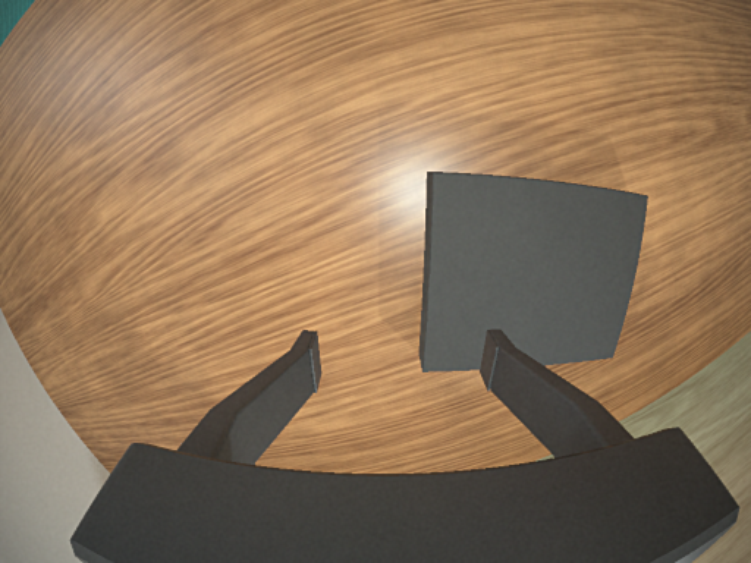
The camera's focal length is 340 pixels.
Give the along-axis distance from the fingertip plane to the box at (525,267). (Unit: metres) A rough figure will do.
approx. 0.10 m
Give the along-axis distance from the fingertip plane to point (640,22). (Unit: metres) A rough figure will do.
approx. 0.14 m
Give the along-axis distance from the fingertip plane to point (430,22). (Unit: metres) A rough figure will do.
approx. 0.14 m
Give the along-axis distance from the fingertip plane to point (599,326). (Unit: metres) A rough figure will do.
approx. 0.10 m
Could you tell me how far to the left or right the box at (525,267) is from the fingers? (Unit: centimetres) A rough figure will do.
right by 10 cm
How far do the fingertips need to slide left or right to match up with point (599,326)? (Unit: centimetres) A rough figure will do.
right by 19 cm
